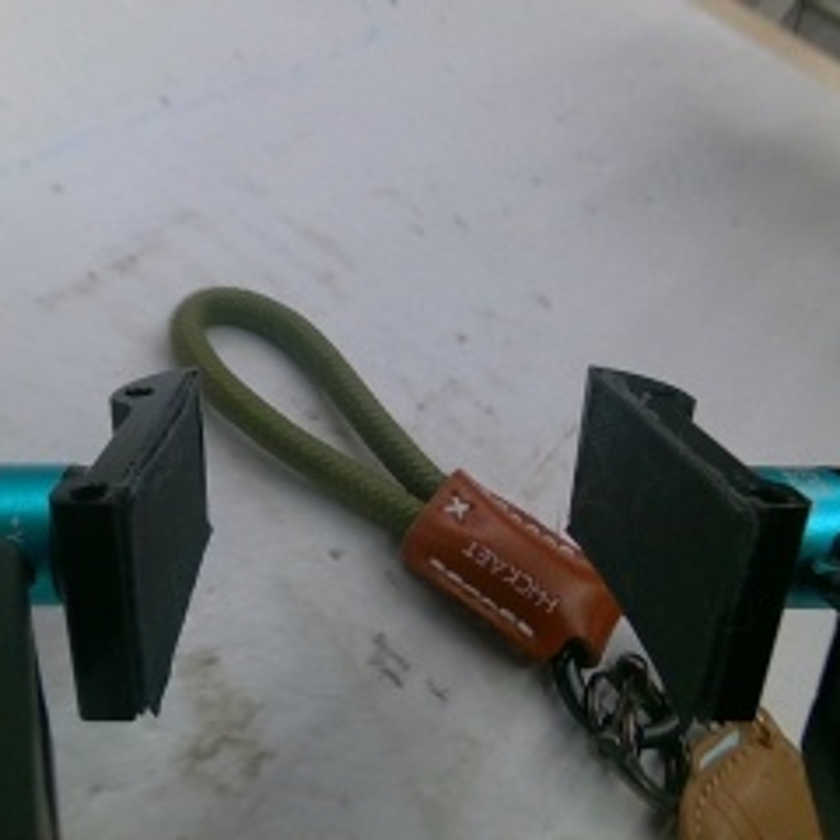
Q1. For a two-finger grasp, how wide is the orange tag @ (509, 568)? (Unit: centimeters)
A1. 2.0

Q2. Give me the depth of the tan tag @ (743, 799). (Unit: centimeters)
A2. 12.2

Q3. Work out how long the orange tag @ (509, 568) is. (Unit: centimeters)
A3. 3.8

